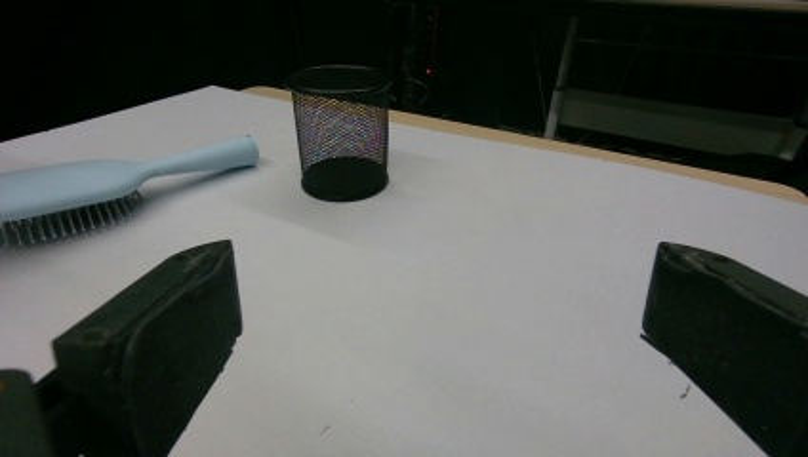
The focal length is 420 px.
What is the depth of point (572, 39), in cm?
150.7
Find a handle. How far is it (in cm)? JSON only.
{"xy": [233, 153], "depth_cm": 40.0}
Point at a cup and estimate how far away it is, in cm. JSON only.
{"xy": [340, 92], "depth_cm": 31.1}
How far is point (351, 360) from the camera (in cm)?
22.5
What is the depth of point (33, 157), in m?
0.43
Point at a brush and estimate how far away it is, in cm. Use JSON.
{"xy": [69, 198], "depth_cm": 30.7}
